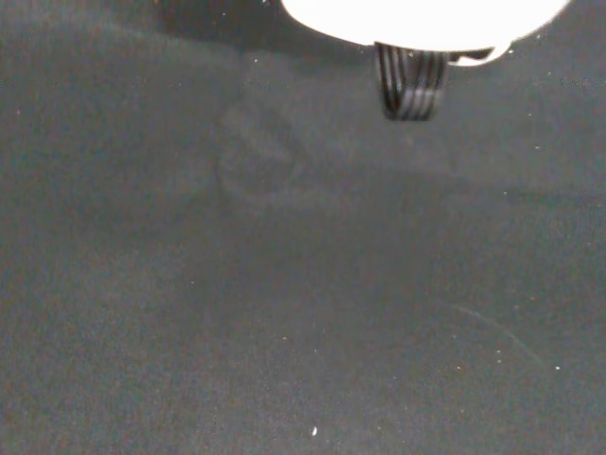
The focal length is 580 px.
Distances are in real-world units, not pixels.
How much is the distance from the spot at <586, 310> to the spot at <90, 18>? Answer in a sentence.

As the crow flies, the spot at <586, 310> to the spot at <90, 18> is 0.268 meters.

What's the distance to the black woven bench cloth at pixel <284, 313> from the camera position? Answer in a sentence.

The black woven bench cloth at pixel <284, 313> sits 0.259 meters from the camera.

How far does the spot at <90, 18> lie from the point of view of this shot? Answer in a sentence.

In this image, the depth of the spot at <90, 18> is roughly 0.263 meters.

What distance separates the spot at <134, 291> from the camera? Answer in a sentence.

The estimated depth of the spot at <134, 291> from the camera is 0.250 meters.

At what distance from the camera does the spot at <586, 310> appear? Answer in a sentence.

The spot at <586, 310> has a depth from the camera of 0.280 meters.

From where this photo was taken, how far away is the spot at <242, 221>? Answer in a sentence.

The camera is separated from the spot at <242, 221> by 0.261 meters.

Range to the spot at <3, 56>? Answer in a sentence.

The spot at <3, 56> sits 0.256 meters from the camera.

